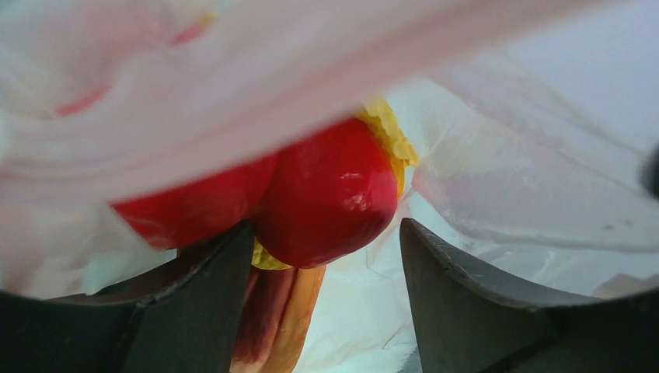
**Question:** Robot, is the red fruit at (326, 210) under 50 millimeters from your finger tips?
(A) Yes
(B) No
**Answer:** A

